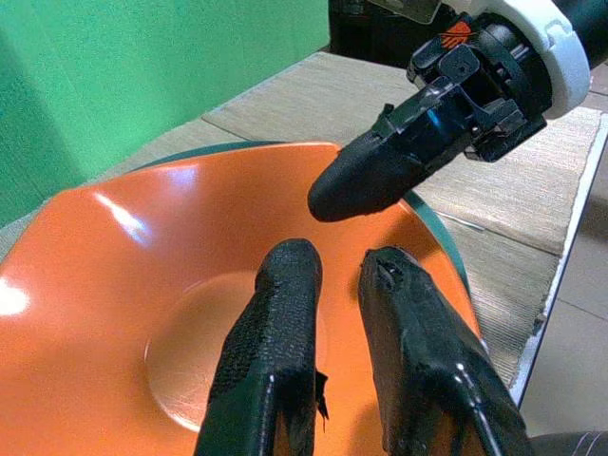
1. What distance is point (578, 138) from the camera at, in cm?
35.9 cm
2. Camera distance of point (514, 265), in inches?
10.2 in
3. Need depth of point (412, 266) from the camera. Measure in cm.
8.0 cm
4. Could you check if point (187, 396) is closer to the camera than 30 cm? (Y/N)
Y
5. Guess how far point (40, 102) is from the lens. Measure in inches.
11.4 in
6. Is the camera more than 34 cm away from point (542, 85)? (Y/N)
N
